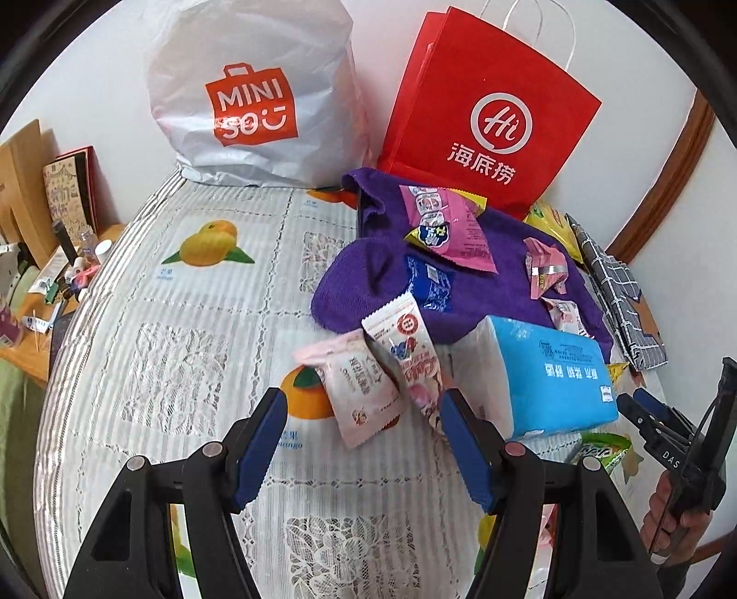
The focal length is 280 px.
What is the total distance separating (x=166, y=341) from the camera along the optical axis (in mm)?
168

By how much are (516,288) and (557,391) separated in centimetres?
17.8

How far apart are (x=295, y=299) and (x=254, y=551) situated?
0.181 m

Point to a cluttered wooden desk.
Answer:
(41, 276)

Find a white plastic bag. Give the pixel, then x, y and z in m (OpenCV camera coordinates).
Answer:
(248, 92), at (-0.111, -0.220, 0.191)

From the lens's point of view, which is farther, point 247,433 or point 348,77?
point 348,77

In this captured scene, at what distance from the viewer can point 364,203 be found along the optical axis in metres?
0.266

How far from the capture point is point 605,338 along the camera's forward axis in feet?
0.852

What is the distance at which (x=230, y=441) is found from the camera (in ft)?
0.253

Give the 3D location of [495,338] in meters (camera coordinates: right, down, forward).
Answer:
(0.088, 0.012, 0.174)

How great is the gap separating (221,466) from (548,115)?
0.426 m

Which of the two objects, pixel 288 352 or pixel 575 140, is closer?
pixel 288 352

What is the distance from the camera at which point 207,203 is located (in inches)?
10.15

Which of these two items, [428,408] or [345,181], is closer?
[428,408]

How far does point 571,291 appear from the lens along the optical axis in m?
0.321

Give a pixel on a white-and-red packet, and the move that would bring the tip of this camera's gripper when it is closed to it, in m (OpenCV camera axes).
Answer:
[408,346], offset (0.029, -0.018, 0.050)

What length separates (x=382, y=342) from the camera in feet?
0.604

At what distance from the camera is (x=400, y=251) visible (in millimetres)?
276

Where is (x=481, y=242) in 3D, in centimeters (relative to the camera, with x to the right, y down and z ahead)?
(12.1, -8.0, 26.5)

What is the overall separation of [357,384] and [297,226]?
0.172 meters

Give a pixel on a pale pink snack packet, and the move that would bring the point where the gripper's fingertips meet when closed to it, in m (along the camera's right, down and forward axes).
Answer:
(363, 396), offset (0.000, 0.013, 0.042)
